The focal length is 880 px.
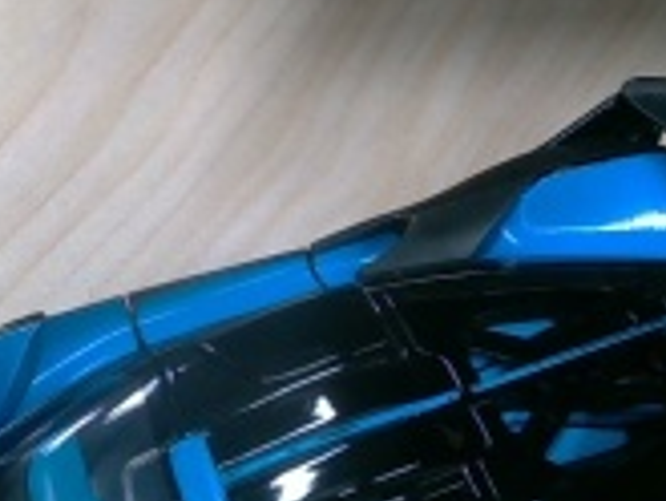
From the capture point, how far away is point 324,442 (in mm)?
88

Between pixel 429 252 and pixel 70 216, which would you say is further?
pixel 70 216

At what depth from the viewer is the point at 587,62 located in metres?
0.177

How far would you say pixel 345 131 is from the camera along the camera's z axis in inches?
6.29

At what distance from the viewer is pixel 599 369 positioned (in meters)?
0.101

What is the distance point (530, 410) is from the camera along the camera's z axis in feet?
0.313

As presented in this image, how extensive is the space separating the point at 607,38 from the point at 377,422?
0.120 m

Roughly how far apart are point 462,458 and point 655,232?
0.046m

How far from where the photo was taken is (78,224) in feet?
0.464

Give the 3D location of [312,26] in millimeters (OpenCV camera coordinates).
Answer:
(-4, -44, 174)

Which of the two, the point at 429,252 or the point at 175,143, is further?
the point at 175,143

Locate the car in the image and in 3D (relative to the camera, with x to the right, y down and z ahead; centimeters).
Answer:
[353, 498], at (0.2, 2.4, 8.5)

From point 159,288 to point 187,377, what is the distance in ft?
0.063

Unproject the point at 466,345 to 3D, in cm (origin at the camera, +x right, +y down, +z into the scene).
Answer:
(1.4, 1.1, 9.8)

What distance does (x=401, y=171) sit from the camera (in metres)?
0.155

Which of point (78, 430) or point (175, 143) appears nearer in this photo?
point (78, 430)

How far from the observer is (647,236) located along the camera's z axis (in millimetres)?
117

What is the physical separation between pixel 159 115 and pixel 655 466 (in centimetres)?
10.1
